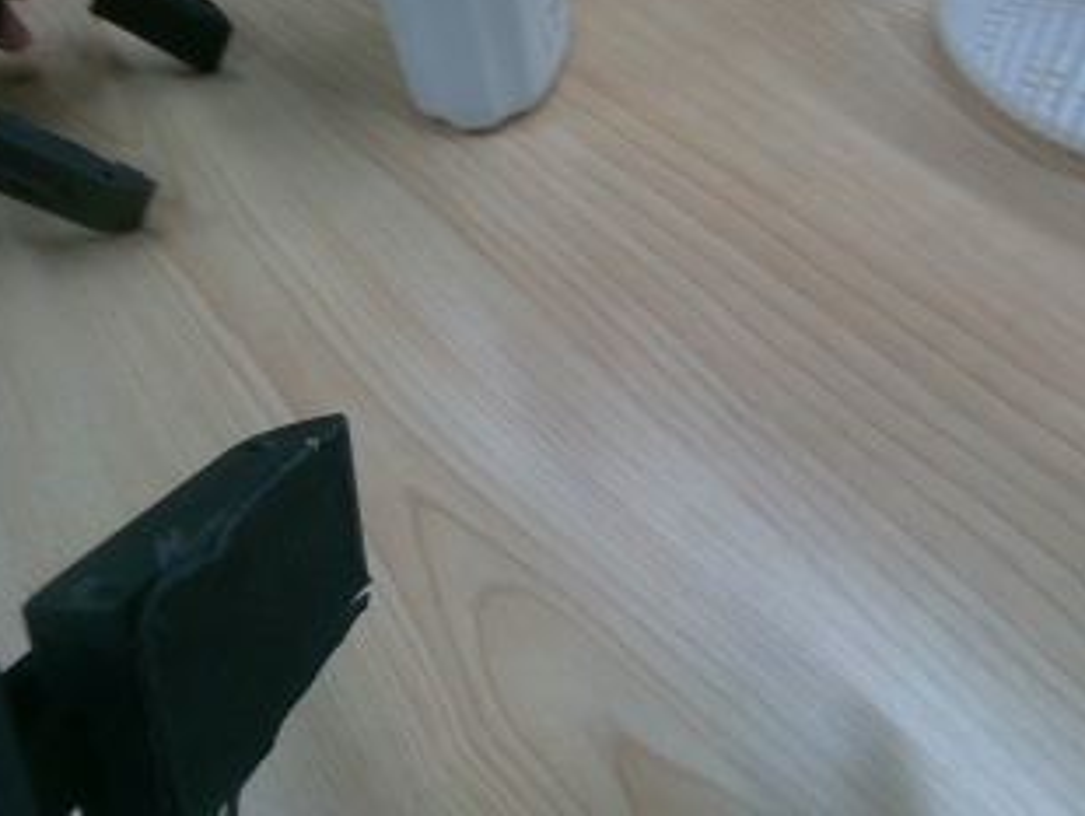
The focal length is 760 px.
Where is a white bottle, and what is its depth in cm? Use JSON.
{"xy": [477, 26], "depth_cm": 22.2}
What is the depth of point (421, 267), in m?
0.22
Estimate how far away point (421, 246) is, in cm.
22.3
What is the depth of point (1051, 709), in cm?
14.7
